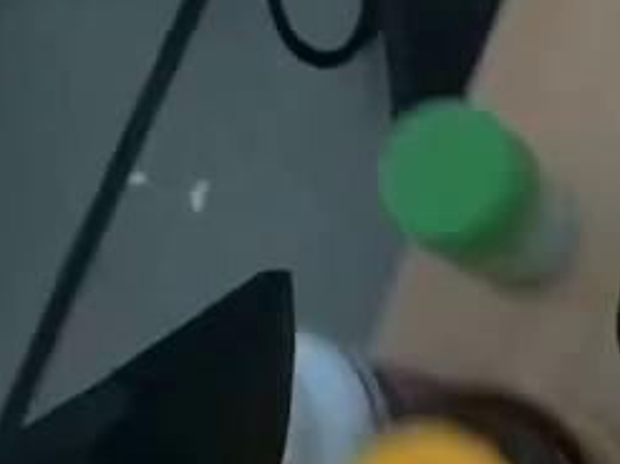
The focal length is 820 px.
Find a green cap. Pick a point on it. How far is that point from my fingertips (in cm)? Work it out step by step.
Where the fingertips would meet: at (460, 311), depth ≈ 11.0 cm
Green cap: at (459, 177), depth ≈ 26.7 cm
Ahead = object depth − fingertip depth = 26.7 − 11.0 = 15.7 cm
Right of the fingertips ≈ 1.4 cm
Down from the fingertips ≈ -1.6 cm
Distance = √(ahead² + right² + down²) = √(15.7² + 1.4² + (-1.6)²) = 15.8 cm
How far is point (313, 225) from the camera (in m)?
1.463
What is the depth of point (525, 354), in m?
0.326
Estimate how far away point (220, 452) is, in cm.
7.5
